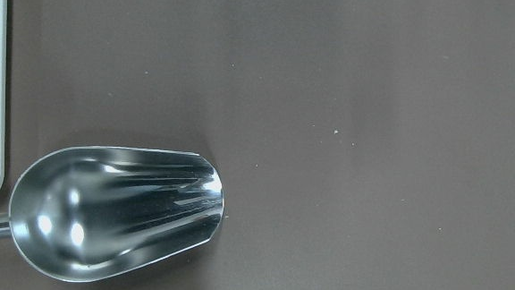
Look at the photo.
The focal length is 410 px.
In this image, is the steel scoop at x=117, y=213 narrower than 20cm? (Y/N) Y
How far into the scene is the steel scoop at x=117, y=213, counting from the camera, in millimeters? Estimated at 322mm.
